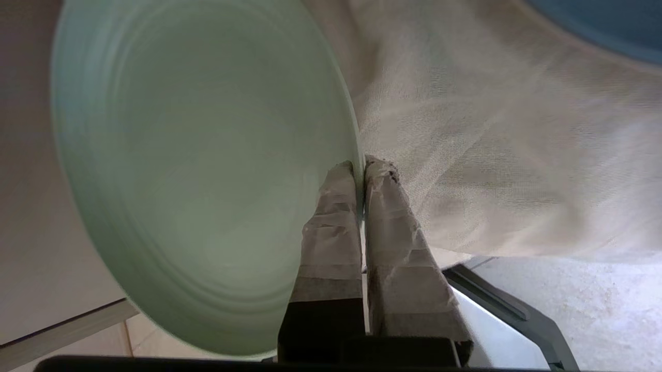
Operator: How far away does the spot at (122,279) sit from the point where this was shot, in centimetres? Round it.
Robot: 20
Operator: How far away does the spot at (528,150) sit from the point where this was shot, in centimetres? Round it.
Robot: 14
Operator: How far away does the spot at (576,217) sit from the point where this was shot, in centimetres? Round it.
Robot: 15
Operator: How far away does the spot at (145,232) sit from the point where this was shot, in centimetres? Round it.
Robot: 21
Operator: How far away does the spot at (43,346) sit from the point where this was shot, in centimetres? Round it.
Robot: 22
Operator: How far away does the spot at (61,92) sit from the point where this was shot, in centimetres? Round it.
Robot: 18
